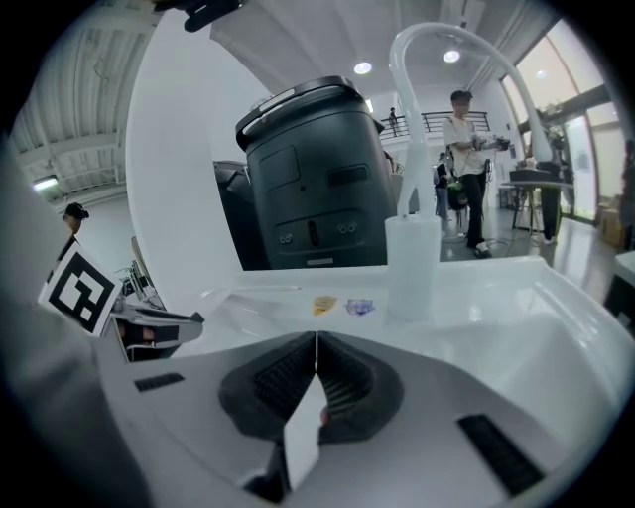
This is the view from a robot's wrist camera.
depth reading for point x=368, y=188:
415 millimetres
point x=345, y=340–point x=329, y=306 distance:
132 millimetres
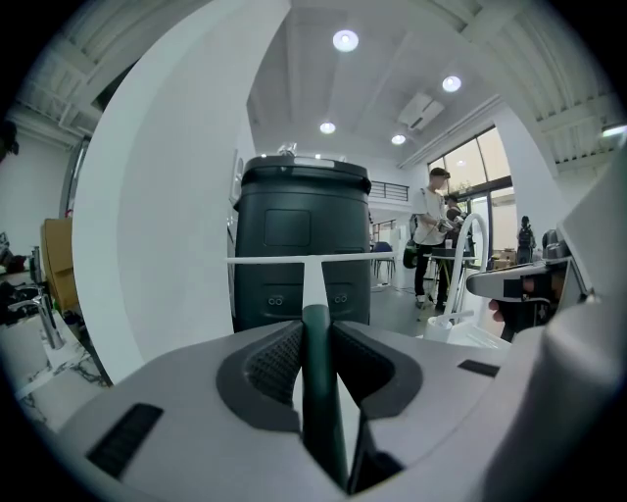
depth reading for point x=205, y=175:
204 millimetres
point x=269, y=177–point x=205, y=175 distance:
293 millimetres
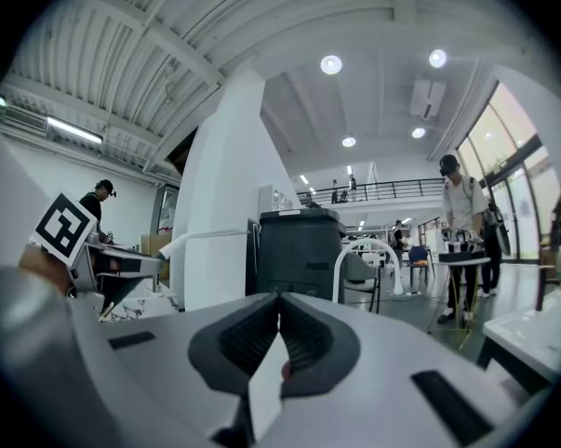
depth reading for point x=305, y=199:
6166 millimetres
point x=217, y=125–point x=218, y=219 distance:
608 millimetres
